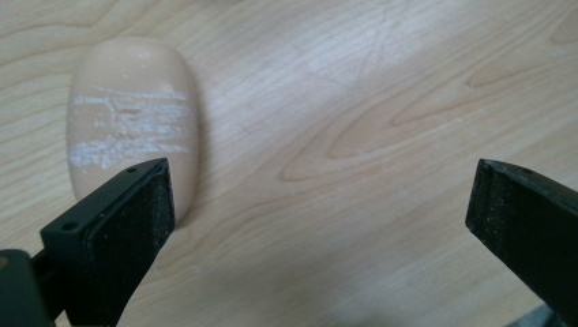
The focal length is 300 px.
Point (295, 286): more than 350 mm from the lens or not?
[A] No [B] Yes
[A]
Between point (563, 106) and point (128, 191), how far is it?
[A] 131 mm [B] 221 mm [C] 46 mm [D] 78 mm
[B]
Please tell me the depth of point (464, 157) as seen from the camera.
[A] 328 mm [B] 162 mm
[B]
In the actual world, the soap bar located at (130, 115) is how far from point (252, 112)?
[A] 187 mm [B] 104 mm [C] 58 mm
[C]
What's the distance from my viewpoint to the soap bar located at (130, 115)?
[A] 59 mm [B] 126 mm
[B]
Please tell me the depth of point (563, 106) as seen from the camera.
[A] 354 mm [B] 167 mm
[B]
